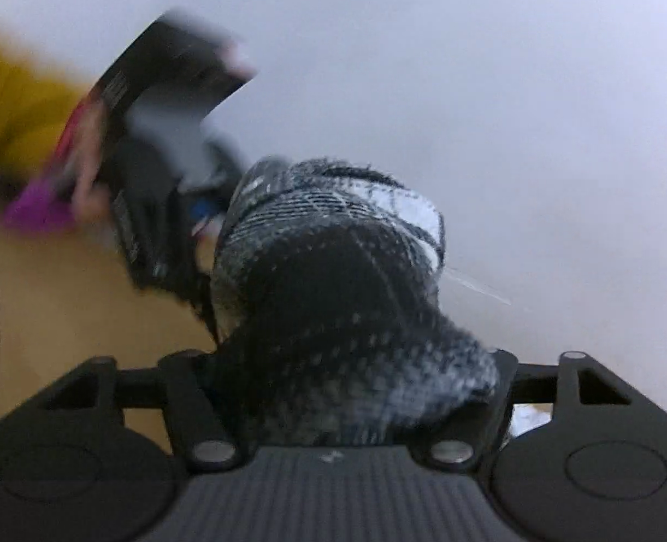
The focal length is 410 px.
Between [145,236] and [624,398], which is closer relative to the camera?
[624,398]

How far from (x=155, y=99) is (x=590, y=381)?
303 millimetres

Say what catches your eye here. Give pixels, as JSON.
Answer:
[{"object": "white wall", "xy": [491, 64]}]

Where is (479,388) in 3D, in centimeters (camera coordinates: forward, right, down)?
(7.8, 3.0, 2.4)

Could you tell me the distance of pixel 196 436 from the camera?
2.53 inches

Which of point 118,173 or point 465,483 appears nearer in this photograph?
point 465,483

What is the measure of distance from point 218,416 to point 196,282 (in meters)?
0.222

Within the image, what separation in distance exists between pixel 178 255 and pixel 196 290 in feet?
0.095

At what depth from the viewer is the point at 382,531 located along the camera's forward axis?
4.4cm

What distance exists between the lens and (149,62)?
237 millimetres

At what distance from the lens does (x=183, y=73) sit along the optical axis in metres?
0.252

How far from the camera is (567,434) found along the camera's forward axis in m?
0.060

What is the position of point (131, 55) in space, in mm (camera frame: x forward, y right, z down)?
(244, -150, -160)

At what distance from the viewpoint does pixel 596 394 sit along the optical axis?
0.078 metres

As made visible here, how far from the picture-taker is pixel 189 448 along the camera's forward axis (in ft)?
0.199

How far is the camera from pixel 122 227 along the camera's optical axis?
0.851ft

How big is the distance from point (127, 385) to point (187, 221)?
0.714ft
